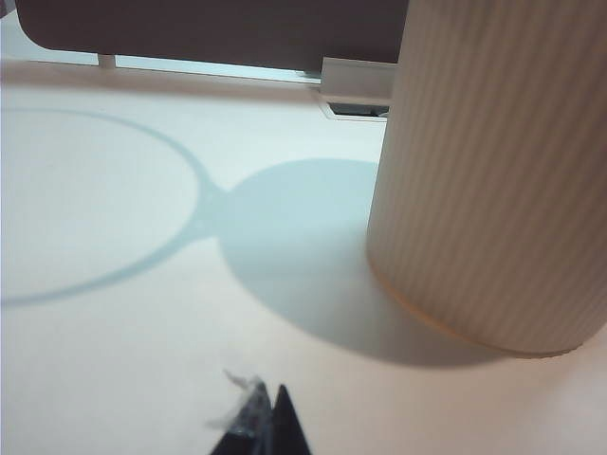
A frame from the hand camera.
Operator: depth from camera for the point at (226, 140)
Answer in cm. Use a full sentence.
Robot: The depth of the point at (226, 140) is 49.5 centimeters.
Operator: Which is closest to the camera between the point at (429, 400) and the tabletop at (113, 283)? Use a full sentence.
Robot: Looking at the point at (429, 400) and the tabletop at (113, 283), the camera sits closer to the point at (429, 400).
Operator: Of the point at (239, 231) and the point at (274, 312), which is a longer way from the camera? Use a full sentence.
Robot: Of the pair the point at (239, 231) and the point at (274, 312), the one farther out is the point at (239, 231).
